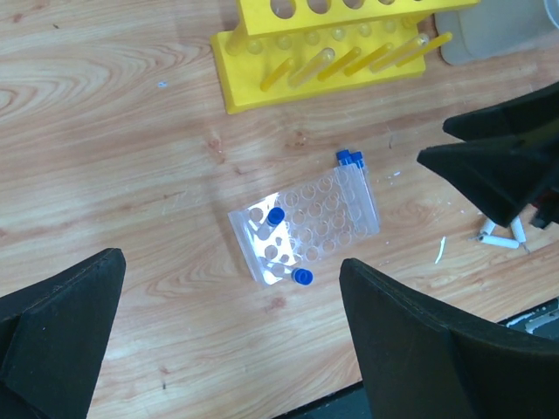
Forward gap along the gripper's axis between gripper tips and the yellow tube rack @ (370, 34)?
Around 32.5 cm.

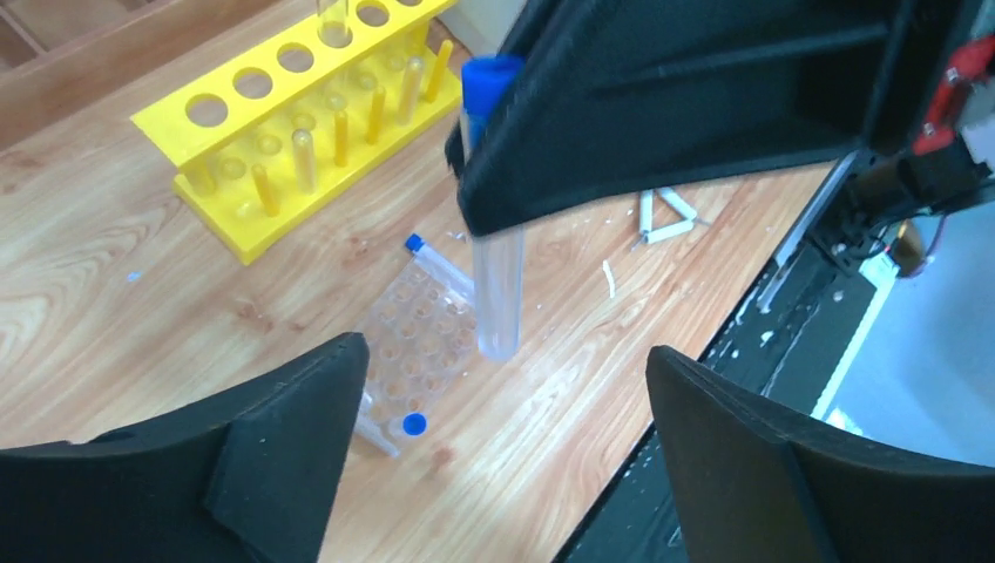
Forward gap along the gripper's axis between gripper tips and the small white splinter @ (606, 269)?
Around 22.4 cm.

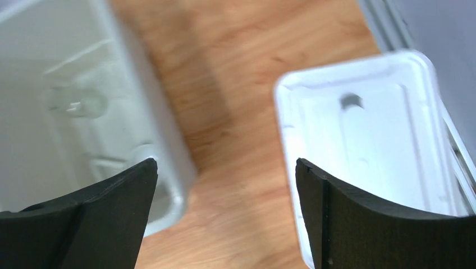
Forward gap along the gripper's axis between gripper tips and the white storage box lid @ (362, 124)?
Around 15.6 cm.

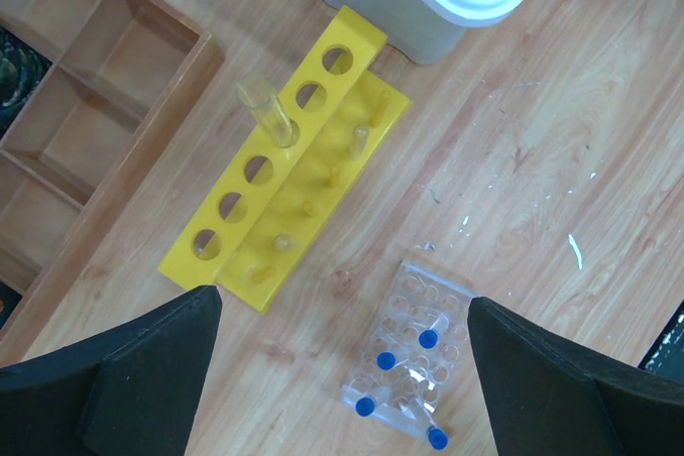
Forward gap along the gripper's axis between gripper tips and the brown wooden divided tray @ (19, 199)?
Around 19.4 cm.

